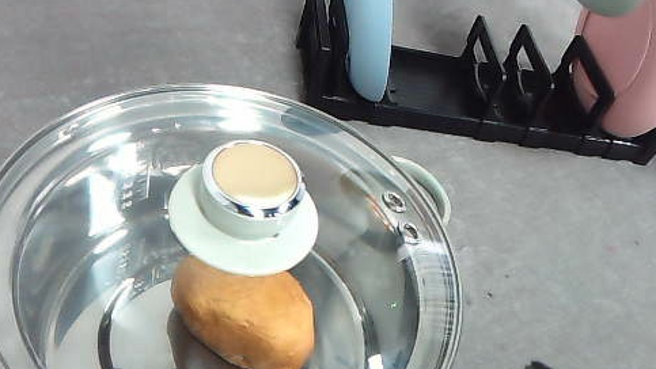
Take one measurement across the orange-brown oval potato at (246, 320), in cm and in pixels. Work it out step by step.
Real span ≈ 8.3 cm
Edge pixels: (175, 309), (315, 331)
Apparent span = √((315 - 175)² + (331 - 309)²) = 142 px
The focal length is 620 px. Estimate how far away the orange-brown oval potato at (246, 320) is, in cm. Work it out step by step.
Distance from the camera = focal length × real span / apparent span = 620 × 8.3 / 142 = 36.2 cm
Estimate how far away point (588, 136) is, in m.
0.677
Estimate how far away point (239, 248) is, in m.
0.278
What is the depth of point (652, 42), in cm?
58.0
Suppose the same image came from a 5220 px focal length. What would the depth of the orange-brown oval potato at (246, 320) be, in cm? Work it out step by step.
Distance from the camera = focal length × real span / apparent span = 5220 × 8.3 / 142 = 305.1 cm
